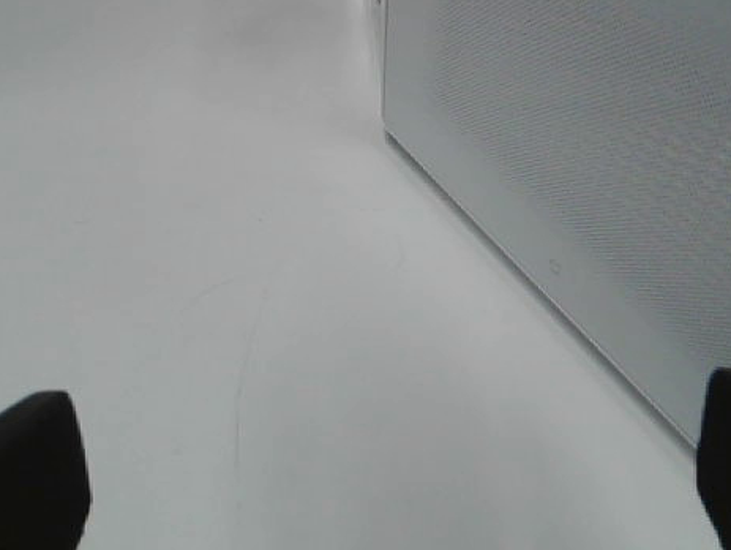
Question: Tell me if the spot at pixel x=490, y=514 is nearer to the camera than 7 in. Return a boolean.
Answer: False

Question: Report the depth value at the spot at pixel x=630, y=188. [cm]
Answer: That's 34.9 cm.

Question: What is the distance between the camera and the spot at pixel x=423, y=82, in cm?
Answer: Roughly 46.7 cm from the viewpoint.

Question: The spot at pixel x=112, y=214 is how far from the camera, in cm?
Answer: Its depth is about 50.4 cm.

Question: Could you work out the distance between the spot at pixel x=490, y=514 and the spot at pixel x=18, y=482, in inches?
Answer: About 12.0 in, straight-line.

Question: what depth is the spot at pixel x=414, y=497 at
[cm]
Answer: Approximately 38.2 cm.

